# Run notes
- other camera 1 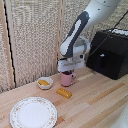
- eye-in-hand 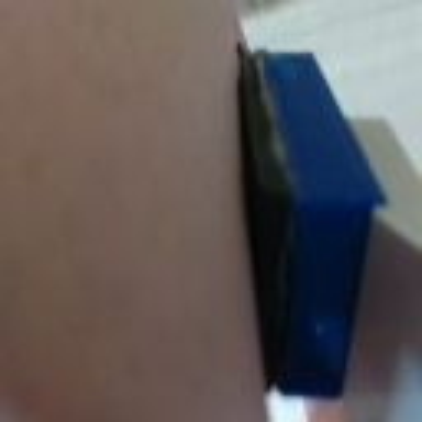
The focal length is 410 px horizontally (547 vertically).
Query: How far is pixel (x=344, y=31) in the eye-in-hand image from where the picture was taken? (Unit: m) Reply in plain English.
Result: Looks like 0.133 m.
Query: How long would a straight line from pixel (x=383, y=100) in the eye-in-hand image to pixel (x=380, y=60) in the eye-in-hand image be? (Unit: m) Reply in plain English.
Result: That's roughly 0.012 m.
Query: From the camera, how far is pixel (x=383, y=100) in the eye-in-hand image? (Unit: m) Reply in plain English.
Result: 0.146 m or so.
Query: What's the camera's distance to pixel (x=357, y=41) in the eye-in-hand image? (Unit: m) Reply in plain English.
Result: I'd estimate 0.135 m.
